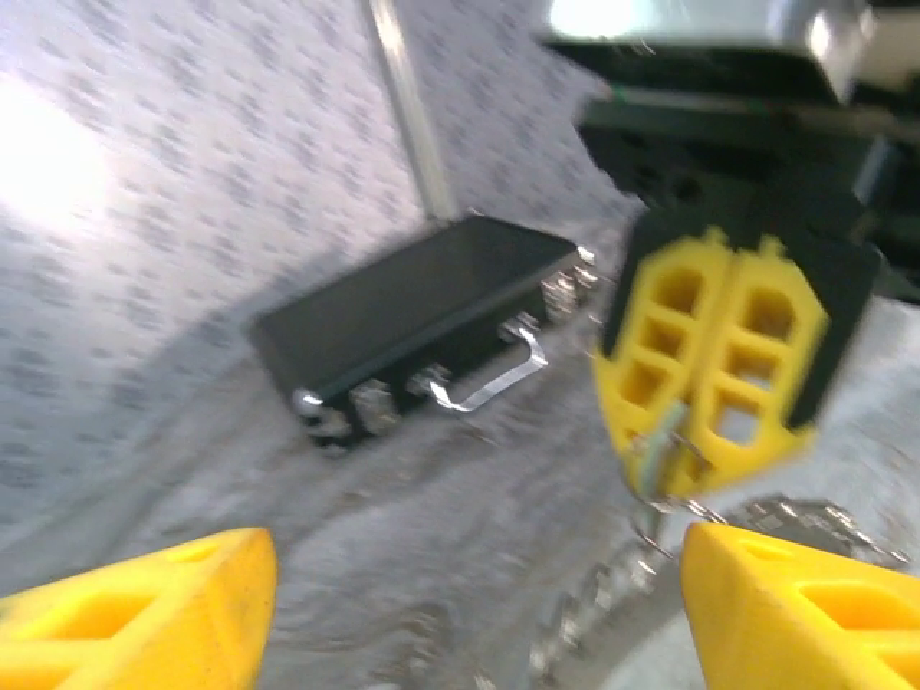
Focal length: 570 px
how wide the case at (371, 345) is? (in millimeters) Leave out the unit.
296

